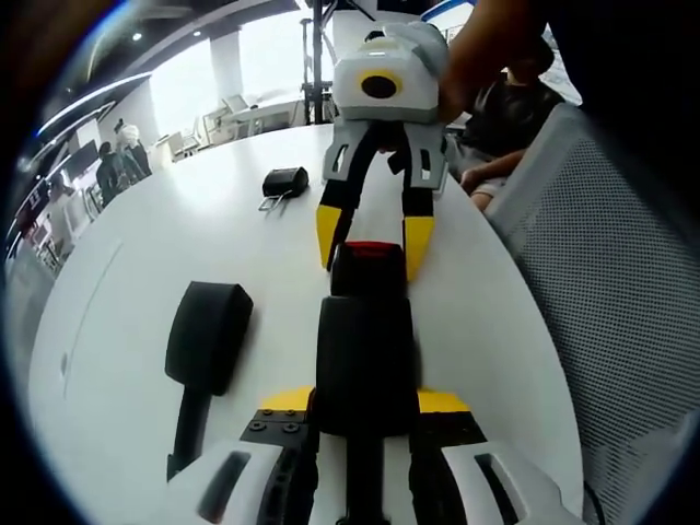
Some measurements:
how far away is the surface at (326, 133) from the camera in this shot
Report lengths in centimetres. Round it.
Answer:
Looks like 44 cm.
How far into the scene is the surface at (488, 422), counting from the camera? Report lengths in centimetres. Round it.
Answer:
11 cm or so.
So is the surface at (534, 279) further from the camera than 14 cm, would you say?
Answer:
Yes.
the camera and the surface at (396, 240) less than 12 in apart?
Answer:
Yes.
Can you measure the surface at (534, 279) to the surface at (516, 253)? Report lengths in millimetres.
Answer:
About 37 mm.
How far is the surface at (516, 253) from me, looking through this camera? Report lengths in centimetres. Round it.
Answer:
I'd say 21 cm.
